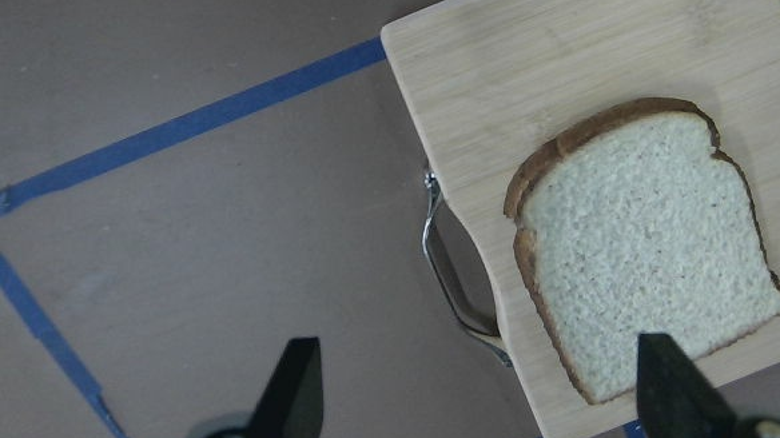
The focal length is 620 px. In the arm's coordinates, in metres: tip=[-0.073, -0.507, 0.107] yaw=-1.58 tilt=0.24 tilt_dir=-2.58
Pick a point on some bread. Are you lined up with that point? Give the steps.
Bread: at (631, 207)
Going straight down, the gripper lands at: (421, 184)
Gap right in the image ≈ 0.088 m
Gap up in the image ≈ -0.009 m
Image right, in the arm's axes = (cos(yaw), sin(yaw)) = (cos(-1.58), sin(-1.58)) = (-0.009, -1.000)
Image up, in the arm's axes = (-sin(yaw), cos(yaw)) = (1.000, -0.009)
Move = gap right × image right + gap up × image up = 0.088 × (-0.009, -1.000) + (-0.009) × (1.000, -0.009) = (-0.010, -0.088) m
New position = tip + move = (-0.073, -0.507) + (-0.010, -0.088) = (-0.083, -0.595) m
Distance to move = √((-0.010)² + (-0.088)²) = 0.089 m
Lined up (within 0.02 m)? 0.089 ≥ 0.02, so no
